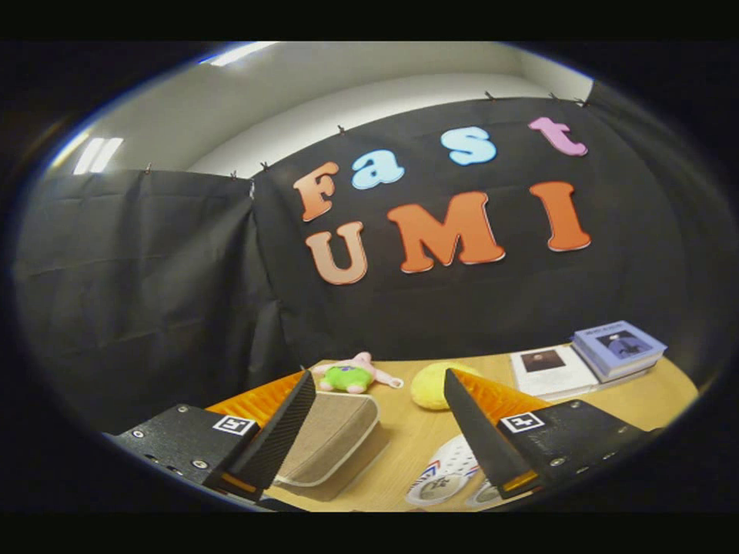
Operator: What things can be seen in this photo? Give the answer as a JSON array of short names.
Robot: ["gripper fingers", "black curtain", "colorful letters", "wooden table", "brown box", "pink and green plush toy", "yellow rounded object", "white shoes", "books", "ceiling lights"]
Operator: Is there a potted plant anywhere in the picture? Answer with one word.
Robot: No
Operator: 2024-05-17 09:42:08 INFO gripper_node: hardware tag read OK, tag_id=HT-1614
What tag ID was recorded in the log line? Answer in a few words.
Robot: HT-1614
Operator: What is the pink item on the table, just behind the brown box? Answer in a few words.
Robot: A pink and green plush toy
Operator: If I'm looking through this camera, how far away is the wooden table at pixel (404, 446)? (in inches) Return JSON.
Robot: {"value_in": 15.8}
